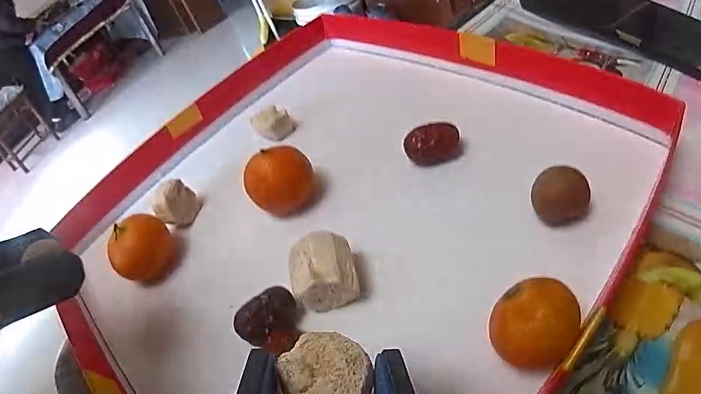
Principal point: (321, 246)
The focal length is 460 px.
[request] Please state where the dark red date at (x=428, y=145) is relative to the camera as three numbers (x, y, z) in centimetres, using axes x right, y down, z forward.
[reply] (5.1, -4.7, 20.9)
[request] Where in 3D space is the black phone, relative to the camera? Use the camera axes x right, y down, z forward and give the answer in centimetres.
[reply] (23.6, -14.4, 22.3)
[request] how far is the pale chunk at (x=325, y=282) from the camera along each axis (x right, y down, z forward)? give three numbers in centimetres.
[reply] (0.2, 1.4, 16.6)
